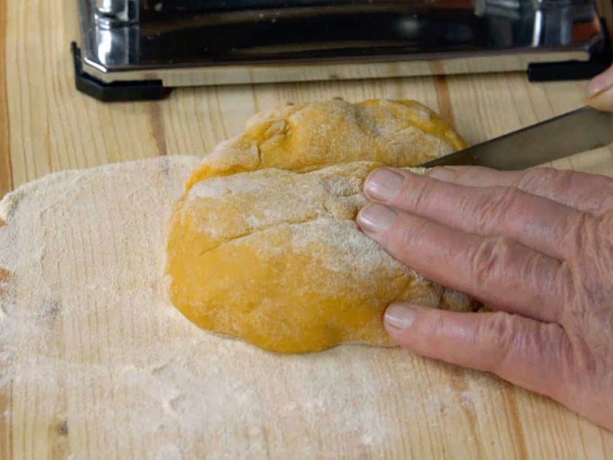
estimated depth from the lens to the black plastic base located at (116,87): 493 mm
